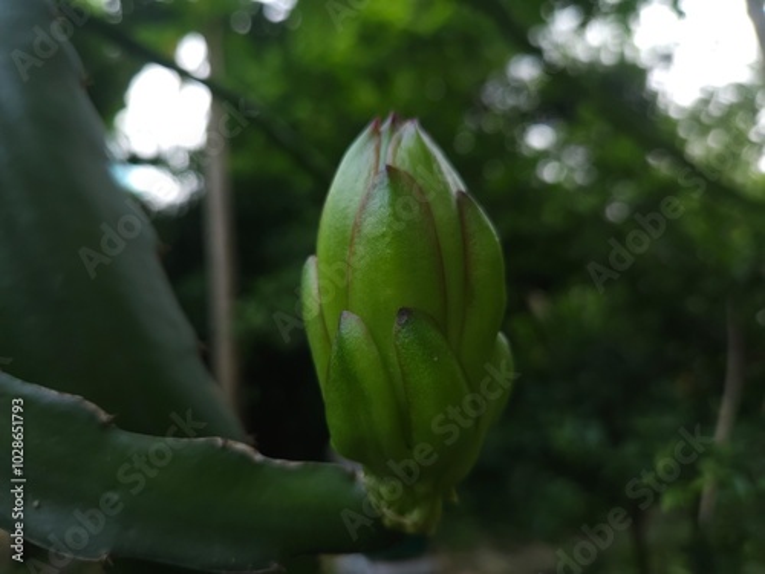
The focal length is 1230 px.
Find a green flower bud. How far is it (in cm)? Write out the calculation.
Pixel: (407, 322)
Endpoints: (392, 117), (419, 530)
Span in pixels = √((419 - 392)² + (530 - 117)²) = 414 px
Physical span ≈ 5.4 cm
Depth = focal length · physical span / span in pixels = 1230 · 5.4 / 414 = 16.0 cm
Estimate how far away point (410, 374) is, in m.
0.158
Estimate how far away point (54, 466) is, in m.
0.164
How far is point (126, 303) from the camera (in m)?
0.191
